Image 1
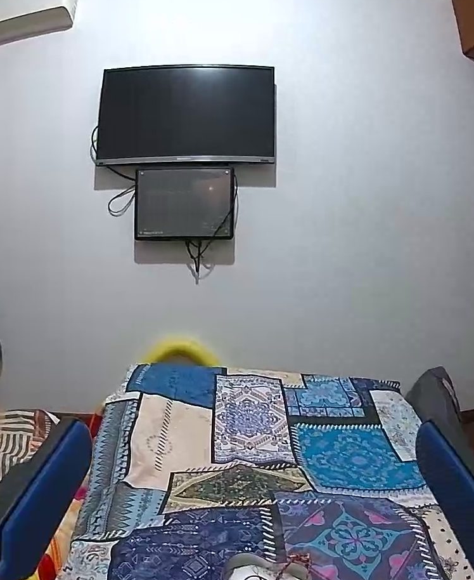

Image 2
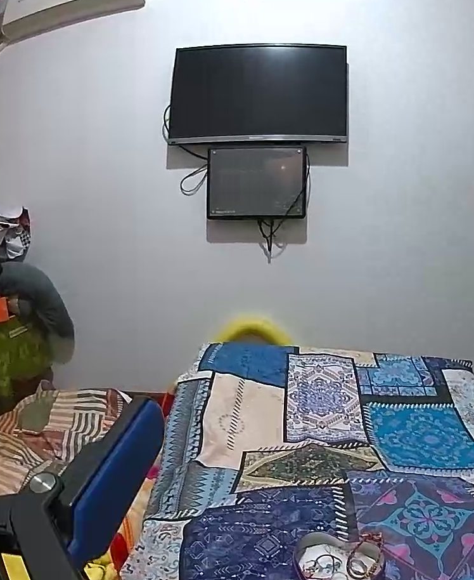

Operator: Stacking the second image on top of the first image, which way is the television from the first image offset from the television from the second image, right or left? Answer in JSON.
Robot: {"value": "left"}
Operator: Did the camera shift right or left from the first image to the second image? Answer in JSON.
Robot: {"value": "left"}
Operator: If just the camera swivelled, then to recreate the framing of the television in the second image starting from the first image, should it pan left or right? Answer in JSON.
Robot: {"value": "left"}
